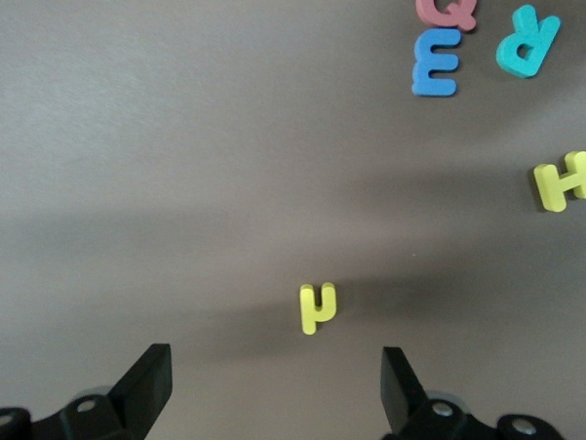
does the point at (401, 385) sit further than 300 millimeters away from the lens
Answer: No.
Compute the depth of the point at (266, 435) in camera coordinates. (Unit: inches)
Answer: 11.1 inches.
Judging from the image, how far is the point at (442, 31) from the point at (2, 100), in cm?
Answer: 26.8 centimeters.
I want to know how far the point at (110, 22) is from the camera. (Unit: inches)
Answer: 8.9 inches.
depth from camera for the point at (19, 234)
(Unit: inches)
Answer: 10.0 inches.
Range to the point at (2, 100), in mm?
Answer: 235 millimeters.
